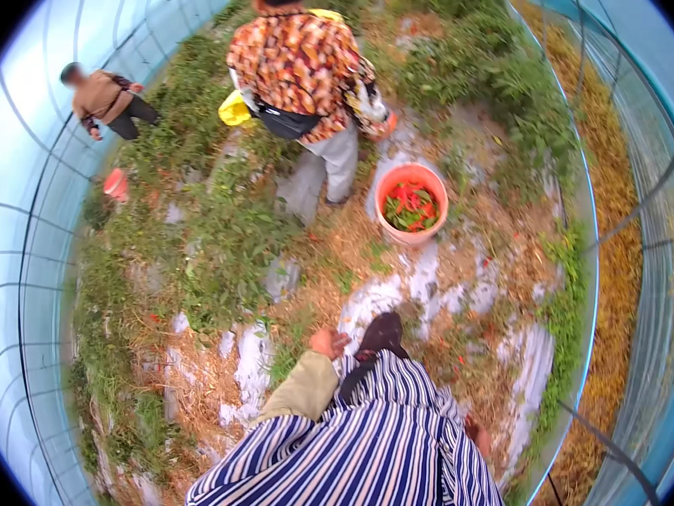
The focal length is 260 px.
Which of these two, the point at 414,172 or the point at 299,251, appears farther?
the point at 299,251

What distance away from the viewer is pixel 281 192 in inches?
61.00

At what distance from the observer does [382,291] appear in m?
1.319

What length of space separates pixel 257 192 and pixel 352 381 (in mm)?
1408

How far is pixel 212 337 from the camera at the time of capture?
1466 mm

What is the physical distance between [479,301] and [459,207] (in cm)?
49.4

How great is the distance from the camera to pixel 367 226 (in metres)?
1.431

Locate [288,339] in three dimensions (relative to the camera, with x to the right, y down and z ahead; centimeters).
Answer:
(-27.5, 48.2, 137.5)

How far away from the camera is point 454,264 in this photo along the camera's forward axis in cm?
123.8

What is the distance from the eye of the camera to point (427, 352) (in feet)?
3.704

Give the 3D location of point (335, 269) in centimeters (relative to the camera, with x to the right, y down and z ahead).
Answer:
(-1.1, 9.5, 146.6)

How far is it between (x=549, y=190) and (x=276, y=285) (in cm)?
179.1

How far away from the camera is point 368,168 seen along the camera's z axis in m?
1.508

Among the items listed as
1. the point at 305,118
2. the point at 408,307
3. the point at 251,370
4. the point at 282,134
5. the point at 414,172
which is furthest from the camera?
the point at 251,370

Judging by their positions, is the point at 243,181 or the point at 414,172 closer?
the point at 414,172

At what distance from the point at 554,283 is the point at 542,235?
28.4cm

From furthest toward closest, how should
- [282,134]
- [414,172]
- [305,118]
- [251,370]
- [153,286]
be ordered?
[153,286] → [251,370] → [414,172] → [282,134] → [305,118]

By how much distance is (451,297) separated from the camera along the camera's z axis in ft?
3.984

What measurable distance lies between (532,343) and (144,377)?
2.674 m

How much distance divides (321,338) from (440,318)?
2.700ft

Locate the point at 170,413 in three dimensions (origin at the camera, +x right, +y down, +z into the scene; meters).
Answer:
(-1.320, 1.237, 1.408)

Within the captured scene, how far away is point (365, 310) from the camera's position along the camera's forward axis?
4.317 feet
